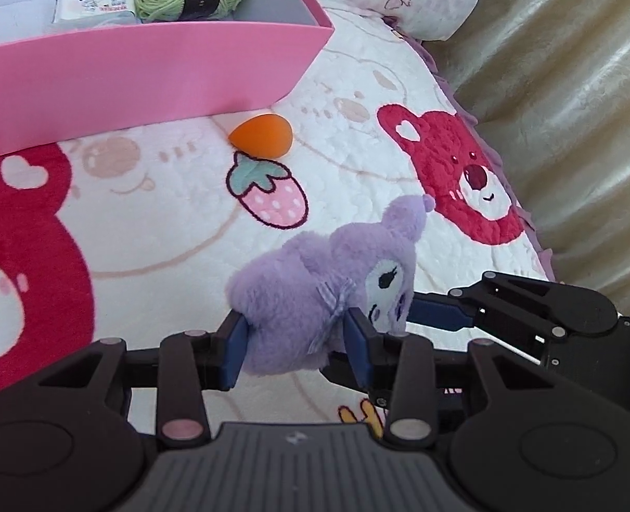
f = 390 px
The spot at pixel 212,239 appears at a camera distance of 28 cm.
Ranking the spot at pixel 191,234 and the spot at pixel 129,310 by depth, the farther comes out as the spot at pixel 191,234.
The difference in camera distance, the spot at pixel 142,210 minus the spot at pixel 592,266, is -39 cm.
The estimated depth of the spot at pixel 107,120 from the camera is 25 cm.
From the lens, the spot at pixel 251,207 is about 31 cm away.
